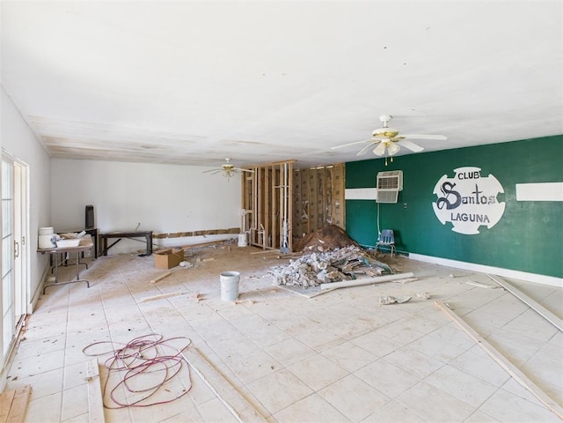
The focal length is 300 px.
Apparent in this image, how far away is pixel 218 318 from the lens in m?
3.70

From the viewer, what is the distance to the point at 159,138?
5020 mm

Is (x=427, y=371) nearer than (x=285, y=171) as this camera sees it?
Yes

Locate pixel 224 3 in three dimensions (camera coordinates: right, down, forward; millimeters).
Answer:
(-292, -1072, 1538)

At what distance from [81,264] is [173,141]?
365 centimetres

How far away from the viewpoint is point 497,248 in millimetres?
5652

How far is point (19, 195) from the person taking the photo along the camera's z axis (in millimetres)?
3822

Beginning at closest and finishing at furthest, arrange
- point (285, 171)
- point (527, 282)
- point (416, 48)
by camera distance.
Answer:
point (416, 48)
point (527, 282)
point (285, 171)

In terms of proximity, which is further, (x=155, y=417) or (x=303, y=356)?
(x=303, y=356)

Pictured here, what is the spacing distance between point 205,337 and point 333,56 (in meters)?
2.94

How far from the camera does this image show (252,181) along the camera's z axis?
30.8 ft

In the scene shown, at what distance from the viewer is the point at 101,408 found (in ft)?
6.92

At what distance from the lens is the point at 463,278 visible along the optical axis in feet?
17.8

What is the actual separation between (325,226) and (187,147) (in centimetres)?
410

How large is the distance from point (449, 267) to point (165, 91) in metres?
6.20

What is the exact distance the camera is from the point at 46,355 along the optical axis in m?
2.85

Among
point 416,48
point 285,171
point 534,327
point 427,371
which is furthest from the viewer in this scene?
point 285,171

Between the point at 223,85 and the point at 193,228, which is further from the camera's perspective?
the point at 193,228

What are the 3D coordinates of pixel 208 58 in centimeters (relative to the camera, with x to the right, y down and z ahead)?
(-53, -111, 217)

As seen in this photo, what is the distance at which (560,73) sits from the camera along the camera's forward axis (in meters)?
2.47

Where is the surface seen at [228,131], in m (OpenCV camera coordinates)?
(-0.80, -1.20, 4.52)

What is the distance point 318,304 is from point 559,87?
3506 mm

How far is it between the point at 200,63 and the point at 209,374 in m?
2.51
